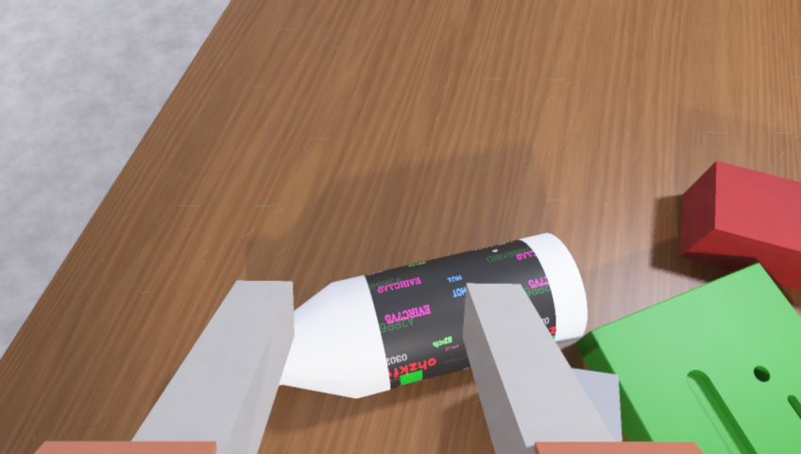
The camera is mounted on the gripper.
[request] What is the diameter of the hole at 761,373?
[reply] 0.8 centimetres
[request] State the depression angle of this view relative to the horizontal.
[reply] 63 degrees
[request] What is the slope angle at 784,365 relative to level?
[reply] 0 degrees
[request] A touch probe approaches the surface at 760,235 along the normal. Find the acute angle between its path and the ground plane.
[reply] 89 degrees
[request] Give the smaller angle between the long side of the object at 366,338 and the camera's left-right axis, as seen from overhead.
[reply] 15 degrees
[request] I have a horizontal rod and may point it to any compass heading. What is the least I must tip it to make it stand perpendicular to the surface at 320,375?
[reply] 33 degrees
